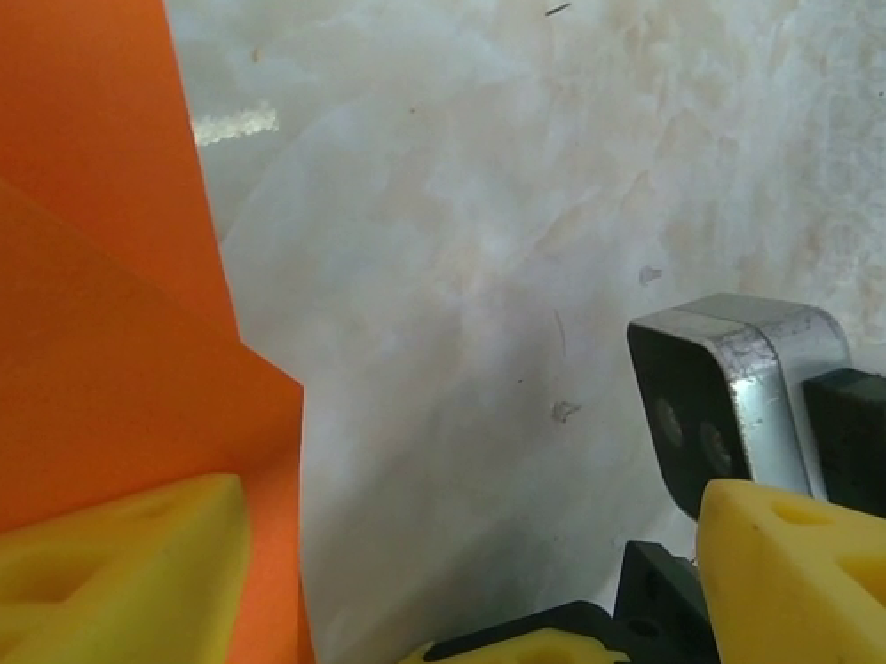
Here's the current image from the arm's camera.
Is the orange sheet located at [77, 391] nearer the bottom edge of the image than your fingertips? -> no
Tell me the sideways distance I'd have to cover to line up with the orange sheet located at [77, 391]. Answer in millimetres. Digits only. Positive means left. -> 46
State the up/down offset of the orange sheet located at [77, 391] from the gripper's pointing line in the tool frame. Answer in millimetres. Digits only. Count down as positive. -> -23
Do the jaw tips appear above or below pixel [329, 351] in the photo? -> below
